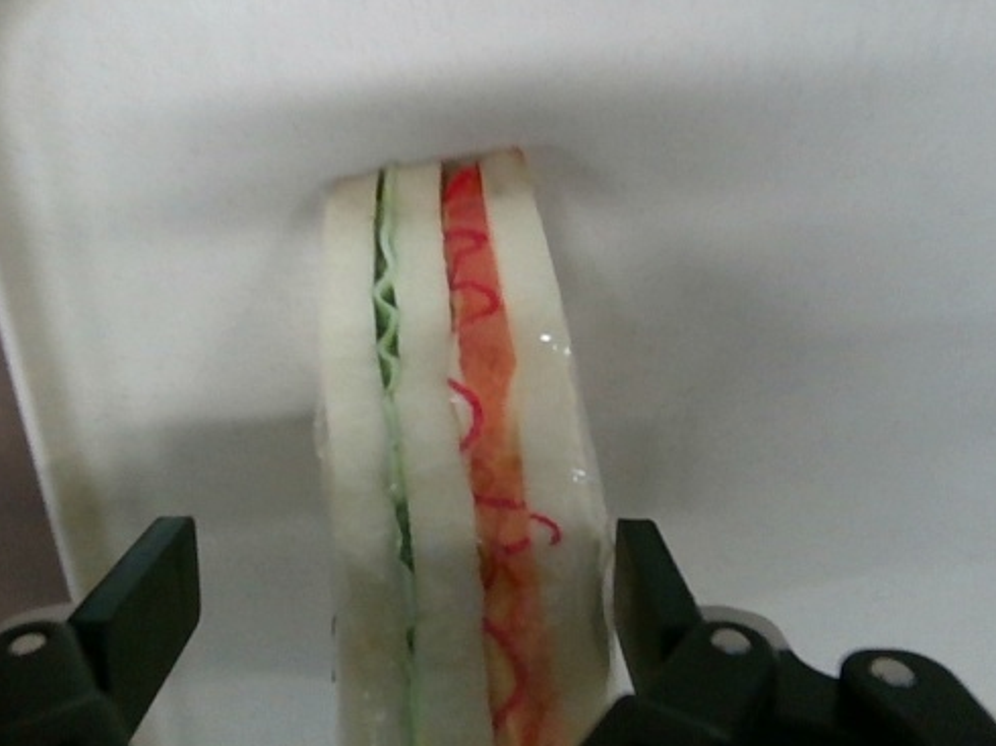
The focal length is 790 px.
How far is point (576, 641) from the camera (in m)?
0.13
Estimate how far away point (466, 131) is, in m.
0.19
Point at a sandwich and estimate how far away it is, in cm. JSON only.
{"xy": [456, 456], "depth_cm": 14.5}
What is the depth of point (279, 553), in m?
0.22
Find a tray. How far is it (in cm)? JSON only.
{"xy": [791, 151], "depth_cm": 19.5}
